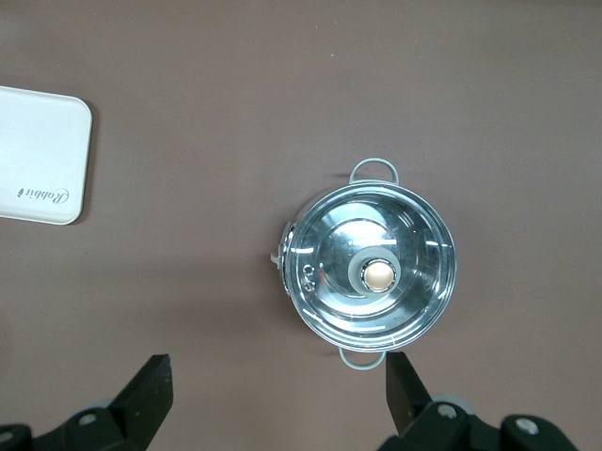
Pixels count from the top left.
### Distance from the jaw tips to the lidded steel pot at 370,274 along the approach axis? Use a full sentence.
Along the tool axis, the lidded steel pot at 370,274 sits beyond the tool tip by 11.7 in.

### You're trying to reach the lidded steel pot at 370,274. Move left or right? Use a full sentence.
To line up with the lidded steel pot at 370,274, the gripper must shift right.

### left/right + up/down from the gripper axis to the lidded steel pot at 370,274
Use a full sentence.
To center the lidded steel pot at 370,274 on the tool axis, the gripper moves 3.9 in to the right and 1.4 in down.

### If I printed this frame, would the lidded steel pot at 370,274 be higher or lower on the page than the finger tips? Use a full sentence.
In the frame, the lidded steel pot at 370,274 appears higher than the finger tips.

